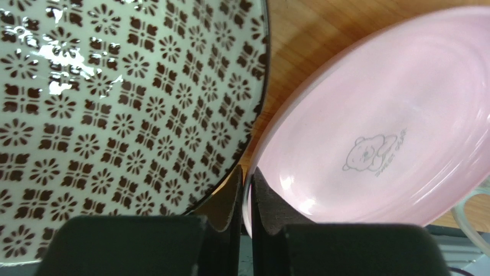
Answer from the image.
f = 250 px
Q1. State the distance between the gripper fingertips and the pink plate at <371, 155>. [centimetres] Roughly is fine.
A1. Approximately 10 cm

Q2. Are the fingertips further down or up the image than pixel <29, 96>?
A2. Down

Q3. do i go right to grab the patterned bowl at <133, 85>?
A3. No

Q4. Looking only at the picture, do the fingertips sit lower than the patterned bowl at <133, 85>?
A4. Yes

